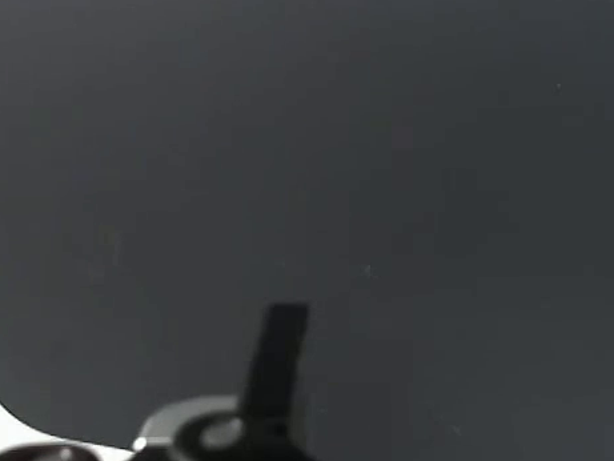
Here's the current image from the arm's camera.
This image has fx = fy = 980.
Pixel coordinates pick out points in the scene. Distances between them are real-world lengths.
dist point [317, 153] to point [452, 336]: 15 cm
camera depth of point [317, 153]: 58 cm
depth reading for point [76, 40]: 58 cm
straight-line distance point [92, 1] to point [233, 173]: 13 cm
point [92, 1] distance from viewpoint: 57 cm
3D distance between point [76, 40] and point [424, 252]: 24 cm
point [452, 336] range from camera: 62 cm
